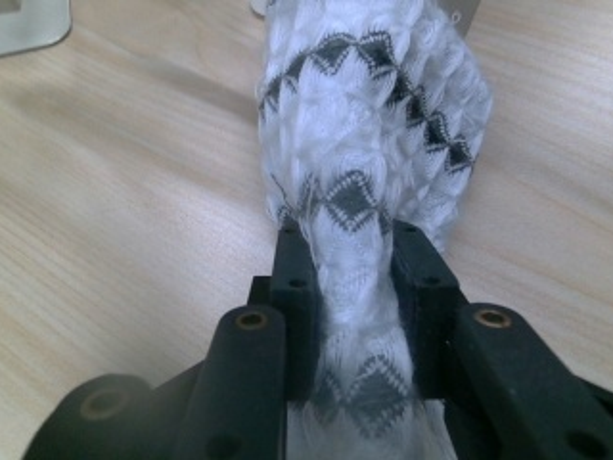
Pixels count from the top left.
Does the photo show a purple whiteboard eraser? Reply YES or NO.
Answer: NO.
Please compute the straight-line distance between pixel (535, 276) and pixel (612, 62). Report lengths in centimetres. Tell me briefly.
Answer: A straight line from pixel (535, 276) to pixel (612, 62) would be 9.6 cm long.
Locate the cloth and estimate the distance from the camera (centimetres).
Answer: (363, 144), 8.1 cm
